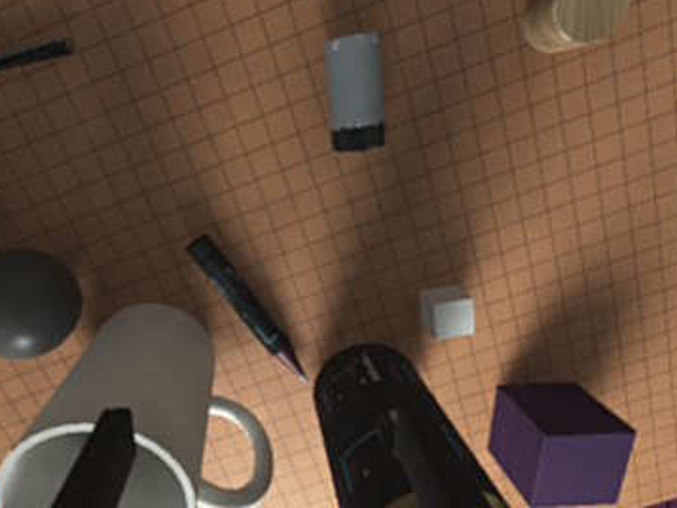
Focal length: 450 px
- What is the depth value of the block at (446,311)? (in inches) Roughly is fine.
- 10 inches.
- Could you work out the distance between the marker at (243,302) and the block at (446,311)? (in inches) Roughly is fine.
- 4 inches.
- Quick check: how far is the cube at (560,444) from the ball at (18,304)? (in inches) Roughly is fine.
- 11 inches.
- What's the length of the vector from the can at (380,482) to the surface at (372,399)? (in inches) Roughly is fine.
- 2 inches.
- Tell me how far into the scene the bolt at (6,59) sits, measured from the camera. (in inches) Roughly is fine.
- 7 inches.
- Roughly how much farther back than the mug at (169,419) is the marker at (243,302)? (in inches) Roughly is fine.
- 3 inches.
- Of the two, the battery at (355,91) and the can at (380,482), which one is farther back?
- The battery.
- What distance separates the surface at (382,469) from the camera? (in inches) Roughly is fine.
- 7 inches.
